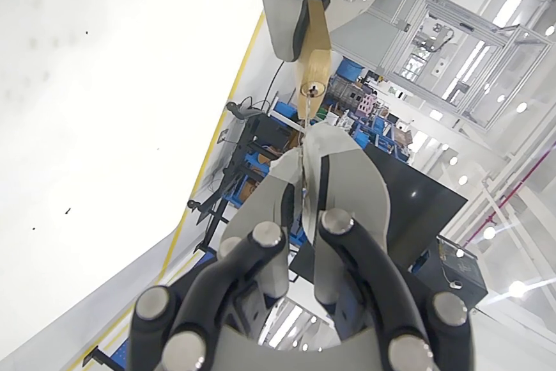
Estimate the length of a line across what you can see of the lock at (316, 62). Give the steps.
Physical size ≈ 1.5 cm
Edge pixels: (296, 62), (331, 62)
Size in pixels = 331 - 296 = 35 px
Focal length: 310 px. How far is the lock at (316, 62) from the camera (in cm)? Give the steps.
Depth = focal length · physical size / size in pixels = 310 · 1.5 / 35 = 13.3 cm
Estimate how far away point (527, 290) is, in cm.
380.2
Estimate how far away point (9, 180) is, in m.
0.253
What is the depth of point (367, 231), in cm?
8.7
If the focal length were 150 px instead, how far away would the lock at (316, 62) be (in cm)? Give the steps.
Depth = focal length · physical size / size in pixels = 150 · 1.5 / 35 = 6.4 cm
